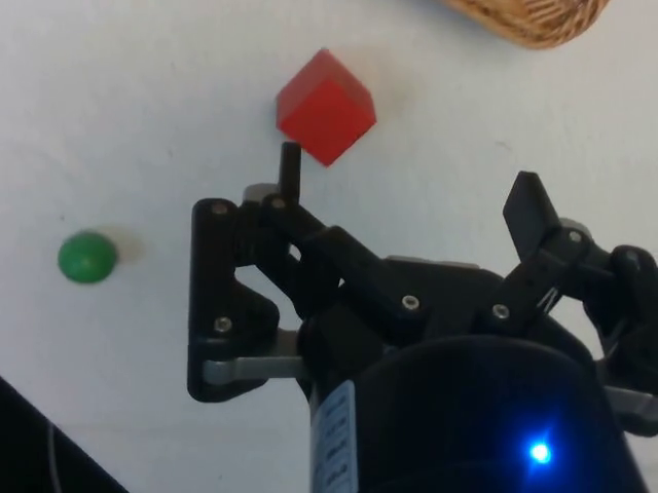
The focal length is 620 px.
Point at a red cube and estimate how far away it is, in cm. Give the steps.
Location: (324, 107)
Edge pixels: (292, 78), (356, 141)
Span in pixels = sqrt((356 - 292)**2 + (141 - 78)**2) = 90 px
Actual span ~ 6.4 cm
Distance = focal length * actual span / span in pixels = 620 * 6.4 / 90 = 44.1 cm
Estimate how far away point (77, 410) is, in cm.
67.8
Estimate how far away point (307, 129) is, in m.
0.419
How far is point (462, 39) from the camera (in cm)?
43.5
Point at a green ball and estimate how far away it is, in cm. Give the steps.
Location: (85, 257)
Edge pixels: (67, 278), (107, 238)
Span in pixels = sqrt((107 - 67)**2 + (278 - 238)**2) = 57 px
Actual span ~ 4.4 cm
Distance = focal length * actual span / span in pixels = 620 * 4.4 / 57 = 47.9 cm
